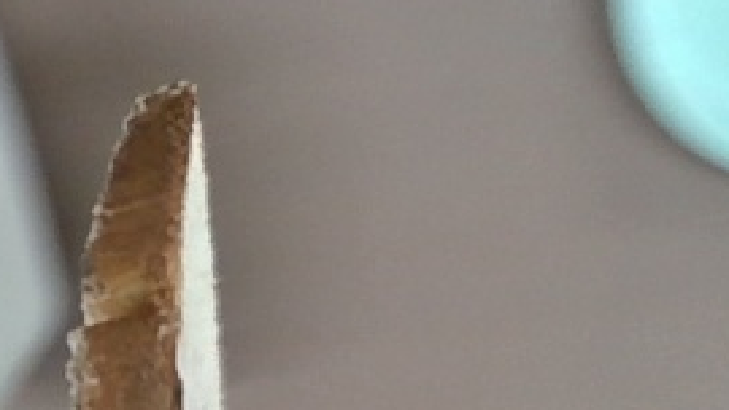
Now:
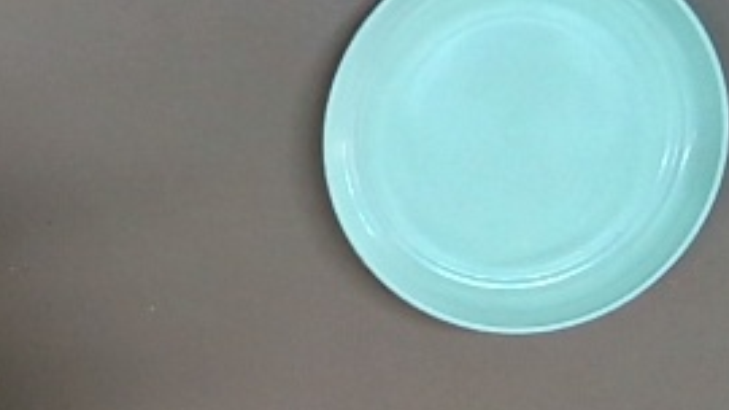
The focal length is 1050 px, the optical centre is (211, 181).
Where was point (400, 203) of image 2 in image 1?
[710, 30]
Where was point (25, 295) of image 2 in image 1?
[262, 124]
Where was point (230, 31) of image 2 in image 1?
out of view
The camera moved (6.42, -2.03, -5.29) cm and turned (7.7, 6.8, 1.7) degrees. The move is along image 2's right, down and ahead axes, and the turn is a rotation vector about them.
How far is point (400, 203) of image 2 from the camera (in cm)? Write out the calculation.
Same point in image 1: (710, 30)
Lens distortion: small
With the camera's turn undone = (710, 30) rotated by (-7.7, -6.8, -1.7) degrees = (558, 164)
Disparity in x = 558 - 400 = 158 px
Pixels from centre = 558 - 211 = 347 px
Depth = (focal length × move right - pixels from centre × move ahead) / disparity = (1050 × 6.42 - 347 × (-5.29)) / 158 = (6741 - (-1835.63)) / 158 = 8576.63 / 158 = 54.3 cm
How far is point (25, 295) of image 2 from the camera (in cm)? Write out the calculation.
Same point in image 1: (262, 124)
Lens distortion: small
With the camera's turn undone = (262, 124) rotated by (-7.7, -6.8, -1.7) degrees = (137, 266)
Disparity in x = 137 - 25 = 112 px
Pixels from centre = 137 - 211 = -74 px
Depth = (focal length × move right - pixels from centre × move ahead) / disparity = (1050 × 6.42 - (-74) × (-5.29)) / 112 = (6741 - 391.46) / 112 = 6349.54 / 112 = 56.7 cm
